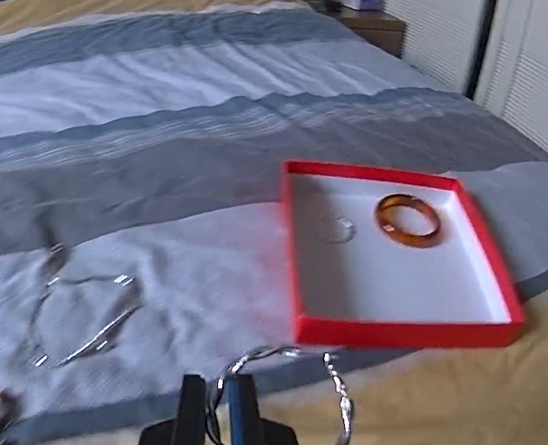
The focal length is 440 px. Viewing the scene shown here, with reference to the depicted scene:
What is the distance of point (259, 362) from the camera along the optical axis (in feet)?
1.054

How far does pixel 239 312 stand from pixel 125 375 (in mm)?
107

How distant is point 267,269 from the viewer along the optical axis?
394 mm

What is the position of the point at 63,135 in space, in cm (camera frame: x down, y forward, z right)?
(-12.7, 55.5, -28.8)

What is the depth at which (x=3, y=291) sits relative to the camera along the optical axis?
0.341 metres

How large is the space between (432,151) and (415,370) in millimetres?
360

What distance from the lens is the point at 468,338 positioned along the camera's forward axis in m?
0.335

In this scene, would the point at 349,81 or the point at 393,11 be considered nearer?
the point at 349,81

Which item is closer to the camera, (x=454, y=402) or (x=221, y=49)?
(x=454, y=402)

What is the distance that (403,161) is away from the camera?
0.553 metres

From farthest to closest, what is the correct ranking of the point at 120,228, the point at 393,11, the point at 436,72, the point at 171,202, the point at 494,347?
the point at 393,11 > the point at 436,72 > the point at 171,202 > the point at 120,228 > the point at 494,347

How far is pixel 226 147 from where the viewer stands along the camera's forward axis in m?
0.547

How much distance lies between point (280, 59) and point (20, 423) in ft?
2.628

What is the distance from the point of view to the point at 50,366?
0.957 feet

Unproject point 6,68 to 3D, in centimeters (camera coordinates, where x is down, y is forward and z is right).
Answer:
(-35.8, 79.3, -56.8)

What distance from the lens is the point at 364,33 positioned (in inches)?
66.71

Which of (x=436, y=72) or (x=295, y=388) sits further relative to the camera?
(x=436, y=72)

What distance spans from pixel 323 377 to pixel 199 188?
0.249 m

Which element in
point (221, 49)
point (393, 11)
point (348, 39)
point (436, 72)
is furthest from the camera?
point (393, 11)

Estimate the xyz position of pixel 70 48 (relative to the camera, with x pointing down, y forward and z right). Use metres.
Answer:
(-0.416, 0.881, -0.451)

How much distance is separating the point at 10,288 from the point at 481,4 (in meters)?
1.651

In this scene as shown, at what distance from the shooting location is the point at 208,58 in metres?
0.822

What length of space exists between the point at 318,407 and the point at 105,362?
6.45 inches
